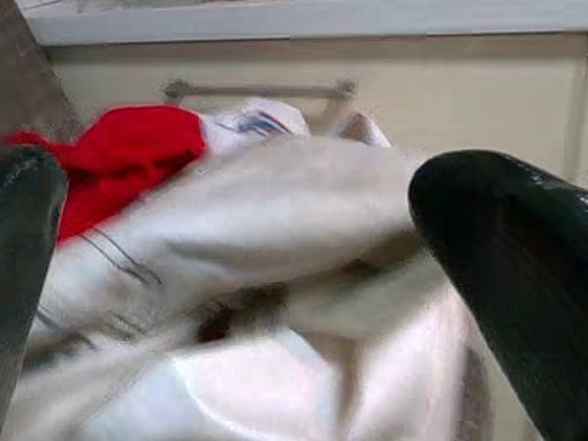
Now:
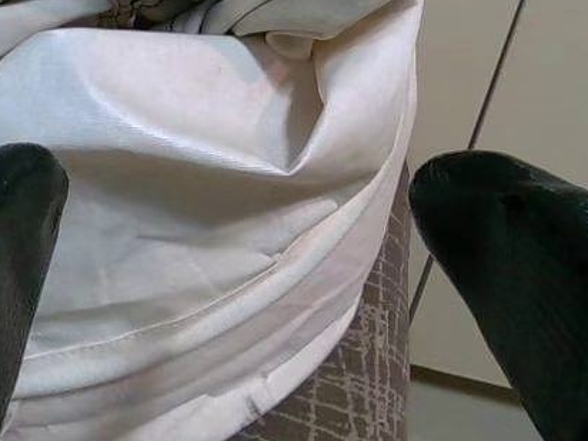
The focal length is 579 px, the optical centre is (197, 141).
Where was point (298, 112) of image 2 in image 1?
[345, 388]
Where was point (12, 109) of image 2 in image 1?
[147, 411]
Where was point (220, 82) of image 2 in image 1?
[284, 373]
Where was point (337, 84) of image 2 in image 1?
[370, 372]
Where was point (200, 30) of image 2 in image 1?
[271, 328]
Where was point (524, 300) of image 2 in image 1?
on the gripper
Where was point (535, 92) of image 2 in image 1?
out of view
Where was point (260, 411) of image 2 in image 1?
out of view
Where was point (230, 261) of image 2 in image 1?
out of view
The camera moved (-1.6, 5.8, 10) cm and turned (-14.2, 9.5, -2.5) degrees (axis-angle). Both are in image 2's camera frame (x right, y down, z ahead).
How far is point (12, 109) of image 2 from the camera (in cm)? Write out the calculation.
Match in image 1: (147, 411)
Lens distortion: small
With the camera's turn undone = (147, 411) rotated by (14.2, -9.5, 2.5) degrees = (47, 252)
Shift in y = 252 - 109 = 143 px
Pixels from centre = 252 - 141 = 111 px
Depth = (focal length * move down - pixels from centre * move ahead) / shift = (579 * 5.8 - 111 * 10) / 143 = (3358.2 - 1110) / 143 = 2248.2 / 143 = 15.7 cm
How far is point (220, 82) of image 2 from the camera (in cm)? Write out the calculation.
Match in image 1: (284, 373)
Lens distortion: small
With the camera's turn undone = (284, 373) rotated by (14.2, -9.5, 2.5) degrees = (178, 218)
Shift in y = 218 - 82 = 136 px
Pixels from centre = 218 - 141 = 77 px
Depth = (focal length * move down - pixels from centre * move ahead) / shift = (579 * 5.8 - 77 * 10) / 136 = (3358.2 - 770) / 136 = 2588.2 / 136 = 19.0 cm
